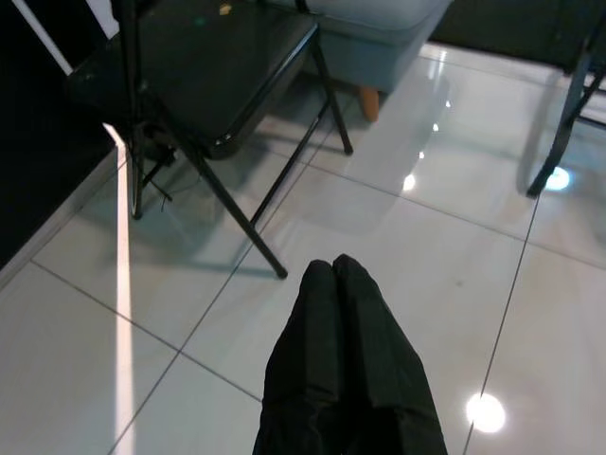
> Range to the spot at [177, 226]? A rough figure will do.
97 centimetres
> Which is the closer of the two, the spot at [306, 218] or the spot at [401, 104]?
The spot at [306, 218]
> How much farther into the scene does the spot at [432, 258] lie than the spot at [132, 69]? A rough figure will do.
36 centimetres
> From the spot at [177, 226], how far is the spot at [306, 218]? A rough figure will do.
33 centimetres
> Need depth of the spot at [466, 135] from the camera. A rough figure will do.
101 centimetres
